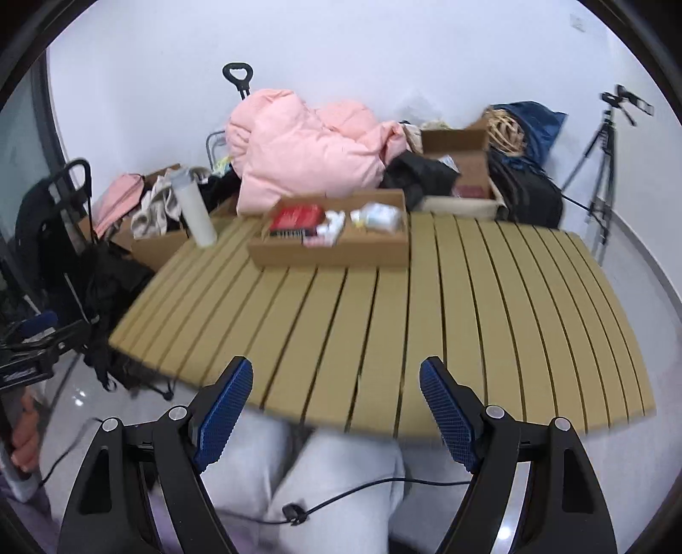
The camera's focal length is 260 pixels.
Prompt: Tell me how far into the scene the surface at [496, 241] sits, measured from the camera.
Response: Roughly 50.2 cm.

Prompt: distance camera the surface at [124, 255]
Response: Roughly 92.2 cm.

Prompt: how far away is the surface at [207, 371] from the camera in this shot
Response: Roughly 36.5 cm.

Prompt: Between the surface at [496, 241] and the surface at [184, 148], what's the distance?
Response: Roughly 146.9 cm.

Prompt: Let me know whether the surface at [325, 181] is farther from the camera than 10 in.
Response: Yes.

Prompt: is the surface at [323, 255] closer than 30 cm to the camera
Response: No.

